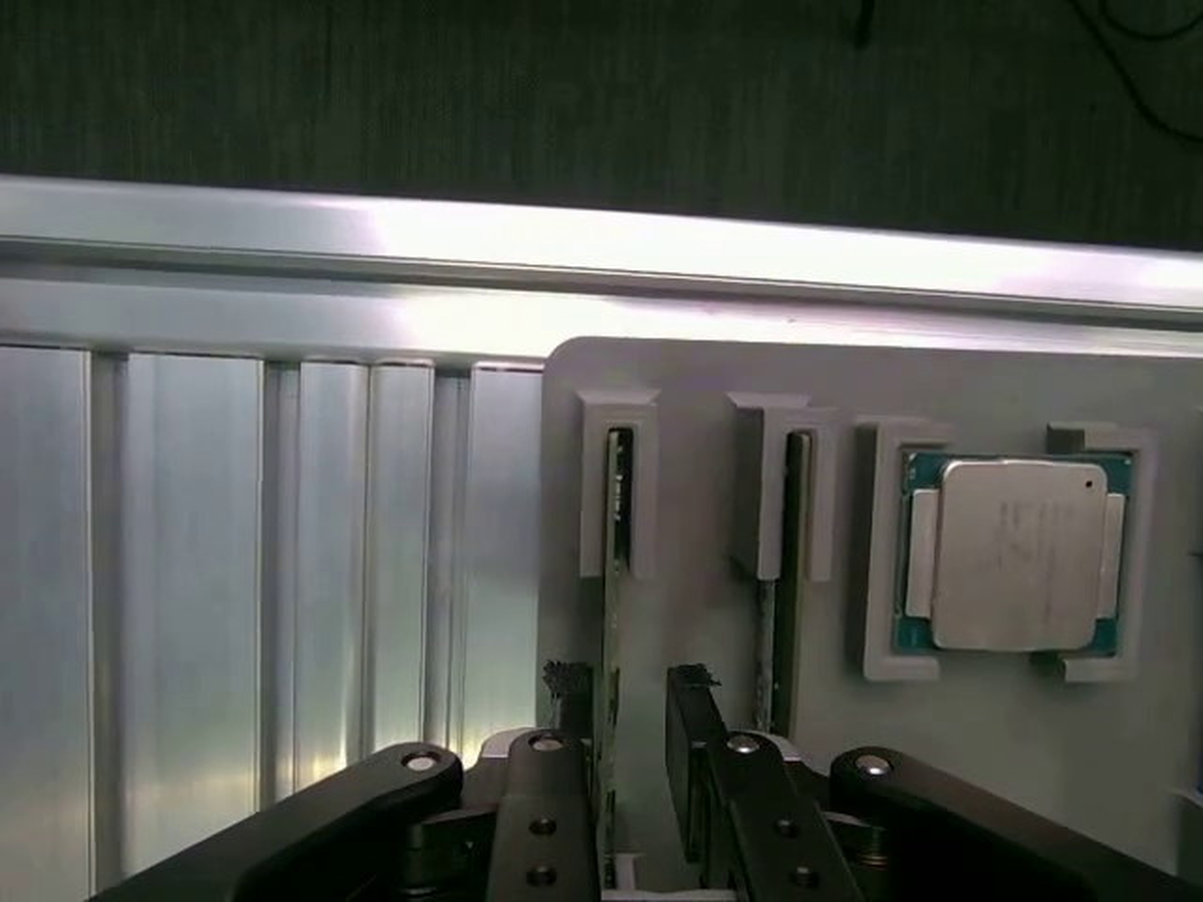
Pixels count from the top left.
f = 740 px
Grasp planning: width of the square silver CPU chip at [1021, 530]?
1.5 in

